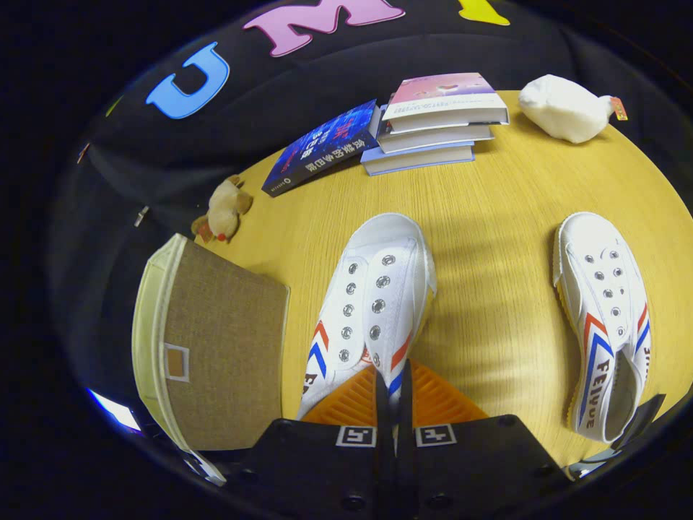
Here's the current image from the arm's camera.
Between the white canvas shoe located at <376, 289> and the yellow wooden table located at <499, 216>, how much farther out is the latter?
A) 4.6 inches
B) 2.8 inches
C) 7.6 inches
Answer: B
Between the spot at pixel <279, 339> and the small tan toy located at <224, 209>, how much farther out is the latter?
A) 9.0 inches
B) 5.4 inches
Answer: A
Between the storage box located at <216, 347> and the spot at pixel <286, 118>, how much farther out is the latter?
A) 45.3 inches
B) 26.6 inches
C) 15.6 inches
D) 9.2 inches
Answer: C
Between the spot at pixel <480, 294> and the dark blue book located at <325, 148>, how much farther out is the latter?
A) 6.2 inches
B) 3.8 inches
Answer: A
Between the spot at pixel <426, 438> and the spot at pixel <266, 225>, how much farther out is the latter?
A) 32.3 inches
B) 15.5 inches
Answer: B
From where this photo was taken, how far away is the spot at pixel <438, 158>?
A) 5.8 inches
B) 23.0 inches
C) 11.6 inches
Answer: C
